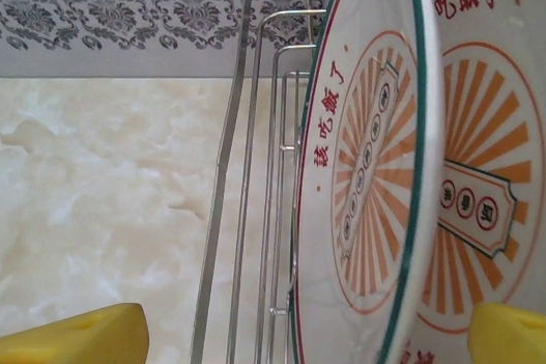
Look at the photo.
The dish rack at (246, 139) right of the gripper? Return a boolean. Answer: False
Forward gap along the gripper's pointing direction between gripper tips and the dish rack at (246, 139)? Answer: Roughly 22.6 cm.
